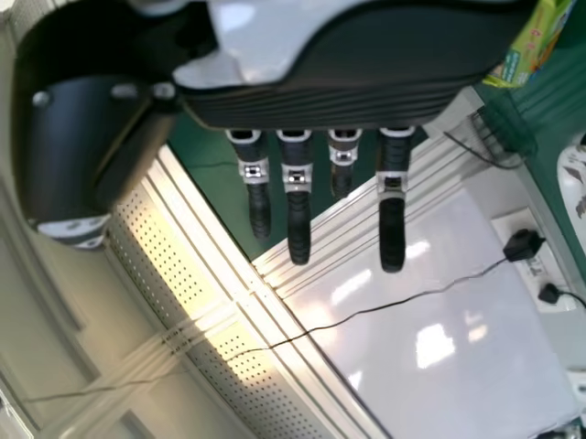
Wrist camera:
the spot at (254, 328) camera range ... 0.822 m
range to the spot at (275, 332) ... 0.804 m
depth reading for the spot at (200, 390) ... 0.875 m
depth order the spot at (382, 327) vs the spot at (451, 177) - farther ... the spot at (382, 327)
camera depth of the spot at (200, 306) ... 0.858 m
